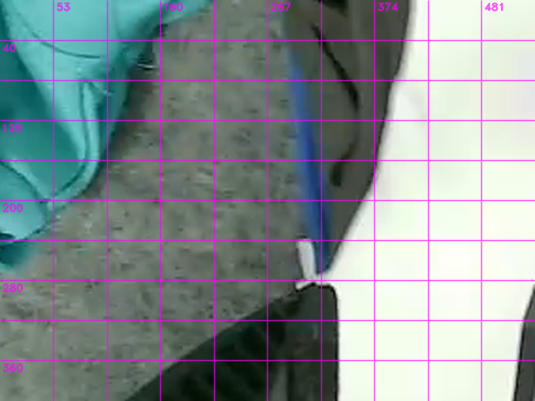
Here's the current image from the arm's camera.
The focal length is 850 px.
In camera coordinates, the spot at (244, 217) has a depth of 9.7 inches.
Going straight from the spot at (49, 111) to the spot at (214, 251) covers 2.3 inches.
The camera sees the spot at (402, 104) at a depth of 6.2 inches.
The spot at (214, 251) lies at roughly 9.8 inches from the camera.
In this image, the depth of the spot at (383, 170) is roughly 6.4 inches.
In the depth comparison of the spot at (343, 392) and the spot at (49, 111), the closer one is the spot at (343, 392).
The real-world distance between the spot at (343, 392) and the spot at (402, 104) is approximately 2.4 inches.
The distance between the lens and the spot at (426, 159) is 6.4 inches.
